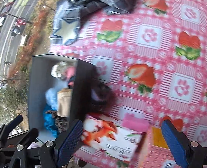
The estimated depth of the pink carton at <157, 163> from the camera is 14 cm.
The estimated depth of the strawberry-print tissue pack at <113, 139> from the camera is 25 cm.
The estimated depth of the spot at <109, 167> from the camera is 29 cm.
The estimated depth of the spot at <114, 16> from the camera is 33 cm.
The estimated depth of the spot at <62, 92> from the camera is 30 cm.
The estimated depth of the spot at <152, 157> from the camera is 14 cm.
